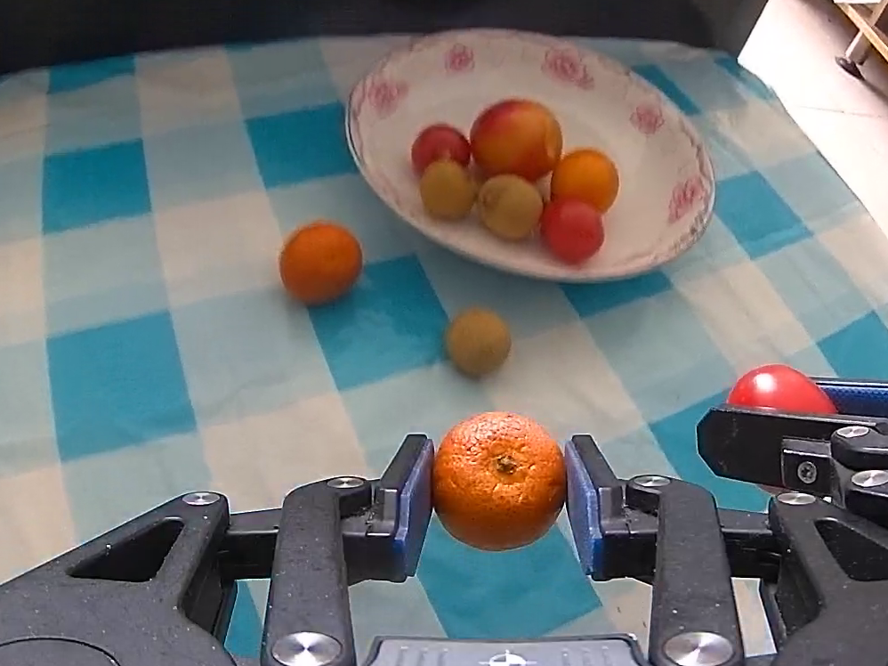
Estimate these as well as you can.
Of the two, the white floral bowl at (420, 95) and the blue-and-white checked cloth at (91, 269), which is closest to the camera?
the blue-and-white checked cloth
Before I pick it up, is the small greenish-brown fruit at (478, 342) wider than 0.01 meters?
yes
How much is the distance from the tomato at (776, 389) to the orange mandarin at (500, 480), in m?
0.078 meters
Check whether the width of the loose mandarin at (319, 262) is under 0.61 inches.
no
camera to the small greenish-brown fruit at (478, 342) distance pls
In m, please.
0.252 meters
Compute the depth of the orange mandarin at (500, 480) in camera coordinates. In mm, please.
136 millimeters
